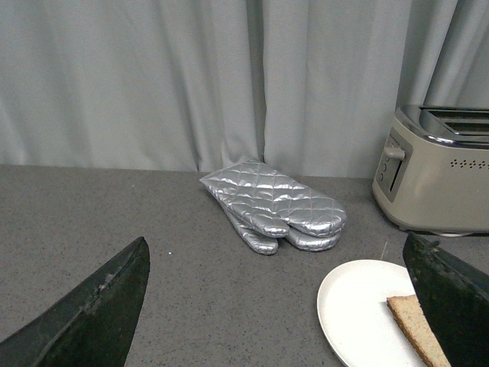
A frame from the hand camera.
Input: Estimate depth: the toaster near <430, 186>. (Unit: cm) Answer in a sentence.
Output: Relative to the camera, the toaster near <430, 186> sits at a depth of 48.1 cm.
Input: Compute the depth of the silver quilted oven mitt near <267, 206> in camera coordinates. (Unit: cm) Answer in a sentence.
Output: Measured from the camera, the silver quilted oven mitt near <267, 206> is 55.1 cm away.
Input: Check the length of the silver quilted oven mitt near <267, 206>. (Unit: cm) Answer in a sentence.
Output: Physically, the silver quilted oven mitt near <267, 206> is about 28.2 cm in length.
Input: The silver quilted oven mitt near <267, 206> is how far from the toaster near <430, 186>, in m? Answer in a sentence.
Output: The distance separating the toaster near <430, 186> and the silver quilted oven mitt near <267, 206> is roughly 0.265 m.
